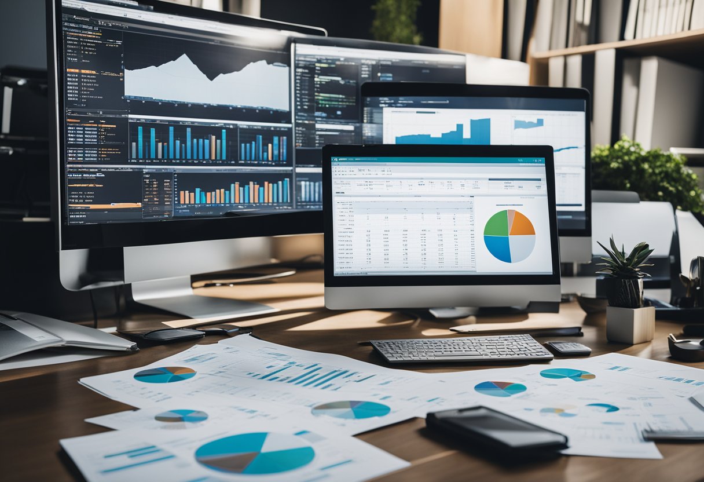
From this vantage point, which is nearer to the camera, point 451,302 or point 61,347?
point 61,347

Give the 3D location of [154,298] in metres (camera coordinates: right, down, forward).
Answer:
(-0.42, 0.12, 1.33)

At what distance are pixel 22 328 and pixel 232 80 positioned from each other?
61 cm

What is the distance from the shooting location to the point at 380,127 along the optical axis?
1339mm

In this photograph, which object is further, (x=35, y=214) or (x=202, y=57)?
(x=35, y=214)

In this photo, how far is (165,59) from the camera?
1162mm

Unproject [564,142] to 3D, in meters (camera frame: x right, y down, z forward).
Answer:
(0.46, -0.21, 1.34)

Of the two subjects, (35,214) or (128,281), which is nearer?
(128,281)

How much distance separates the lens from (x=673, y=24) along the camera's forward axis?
1960 millimetres

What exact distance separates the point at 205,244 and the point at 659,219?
1011mm

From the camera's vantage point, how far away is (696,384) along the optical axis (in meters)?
0.81

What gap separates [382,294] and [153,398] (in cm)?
50

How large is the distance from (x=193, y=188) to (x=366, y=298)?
40 cm

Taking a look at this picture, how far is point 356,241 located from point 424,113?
0.36 m

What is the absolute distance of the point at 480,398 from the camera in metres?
0.74

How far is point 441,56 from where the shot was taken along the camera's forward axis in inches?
59.2

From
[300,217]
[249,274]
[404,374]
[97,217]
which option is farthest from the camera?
[249,274]

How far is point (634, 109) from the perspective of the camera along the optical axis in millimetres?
2070

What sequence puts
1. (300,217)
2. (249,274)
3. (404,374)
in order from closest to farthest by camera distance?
(404,374), (300,217), (249,274)

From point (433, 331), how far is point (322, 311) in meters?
0.27

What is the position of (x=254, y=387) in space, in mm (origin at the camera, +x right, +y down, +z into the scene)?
(-123, 184, 779)

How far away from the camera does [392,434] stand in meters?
0.64

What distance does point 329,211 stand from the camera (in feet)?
3.75
